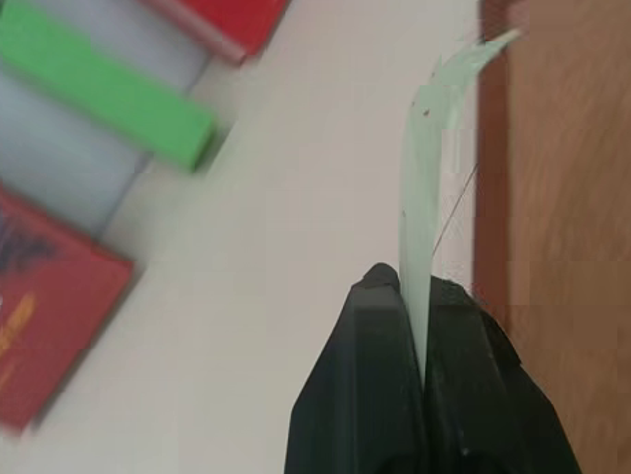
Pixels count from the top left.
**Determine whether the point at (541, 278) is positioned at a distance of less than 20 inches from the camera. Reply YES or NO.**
YES.

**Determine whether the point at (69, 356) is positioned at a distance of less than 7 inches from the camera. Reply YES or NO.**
NO.

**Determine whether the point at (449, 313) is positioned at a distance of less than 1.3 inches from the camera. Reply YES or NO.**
NO.

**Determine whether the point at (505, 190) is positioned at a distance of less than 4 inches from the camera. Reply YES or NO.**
NO.

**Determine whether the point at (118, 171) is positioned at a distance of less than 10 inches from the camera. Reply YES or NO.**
NO.

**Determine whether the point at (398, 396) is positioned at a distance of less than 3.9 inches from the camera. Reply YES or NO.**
YES.

